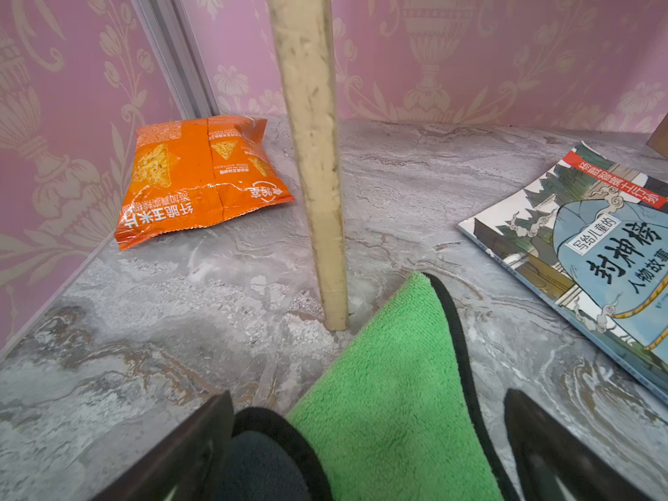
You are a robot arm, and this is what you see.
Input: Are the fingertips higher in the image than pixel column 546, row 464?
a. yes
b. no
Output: a
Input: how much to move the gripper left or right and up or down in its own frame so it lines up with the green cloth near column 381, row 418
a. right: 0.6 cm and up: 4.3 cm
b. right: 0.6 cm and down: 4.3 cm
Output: b
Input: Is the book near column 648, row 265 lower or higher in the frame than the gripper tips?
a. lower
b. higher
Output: b
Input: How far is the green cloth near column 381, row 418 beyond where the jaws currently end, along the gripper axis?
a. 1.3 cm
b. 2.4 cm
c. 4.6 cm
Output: b
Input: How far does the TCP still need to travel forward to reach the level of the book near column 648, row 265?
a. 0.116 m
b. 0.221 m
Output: a
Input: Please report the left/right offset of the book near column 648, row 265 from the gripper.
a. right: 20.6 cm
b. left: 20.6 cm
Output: a
